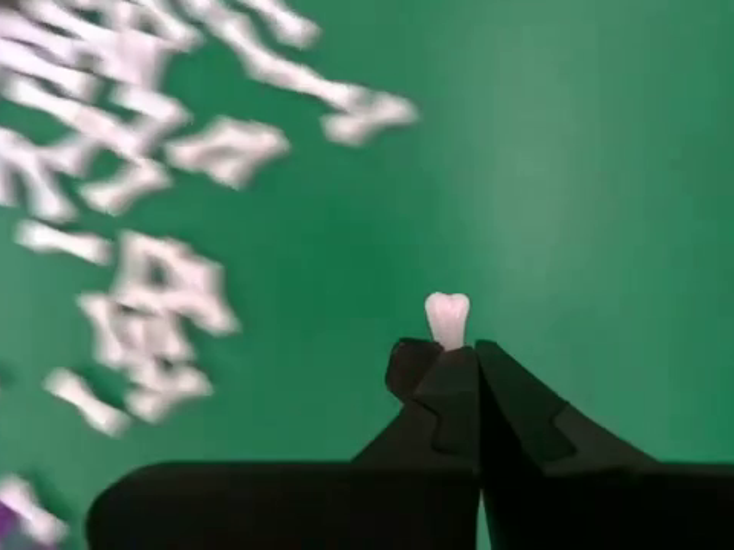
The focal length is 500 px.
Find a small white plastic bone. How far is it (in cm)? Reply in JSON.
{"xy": [45, 239], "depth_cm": 16.7}
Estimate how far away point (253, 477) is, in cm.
3.5
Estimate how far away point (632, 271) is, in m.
0.181
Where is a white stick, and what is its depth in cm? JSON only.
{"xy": [45, 527], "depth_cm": 17.8}
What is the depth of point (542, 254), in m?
0.179
